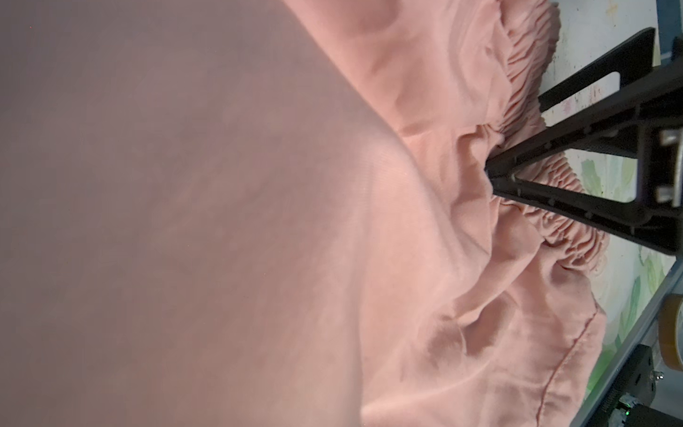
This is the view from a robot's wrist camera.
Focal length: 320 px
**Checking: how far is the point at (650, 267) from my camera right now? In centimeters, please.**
The depth is 39.1 cm.

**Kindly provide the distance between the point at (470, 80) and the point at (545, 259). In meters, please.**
They're about 0.100 m apart.

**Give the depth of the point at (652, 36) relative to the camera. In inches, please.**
Depth: 6.3 in.

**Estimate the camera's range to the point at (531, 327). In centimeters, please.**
About 18.1 cm from the camera.

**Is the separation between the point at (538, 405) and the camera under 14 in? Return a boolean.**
true

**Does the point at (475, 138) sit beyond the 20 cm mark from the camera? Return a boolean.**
false

